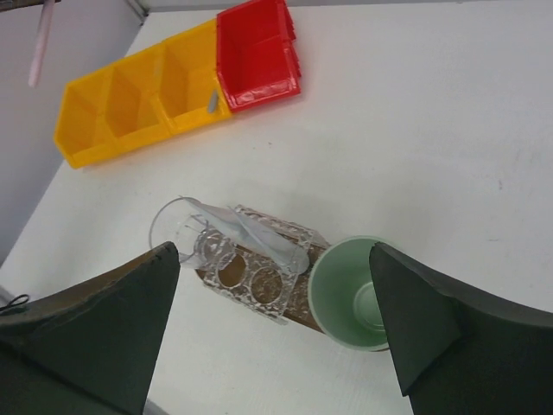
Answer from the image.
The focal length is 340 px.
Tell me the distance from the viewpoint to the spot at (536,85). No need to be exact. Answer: 42 cm
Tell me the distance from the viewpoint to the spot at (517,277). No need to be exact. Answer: 35 cm
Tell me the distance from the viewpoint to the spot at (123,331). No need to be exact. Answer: 10 cm
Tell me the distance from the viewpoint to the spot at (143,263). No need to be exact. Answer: 11 cm
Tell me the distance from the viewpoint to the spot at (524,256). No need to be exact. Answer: 36 cm
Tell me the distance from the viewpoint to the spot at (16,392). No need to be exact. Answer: 6 cm
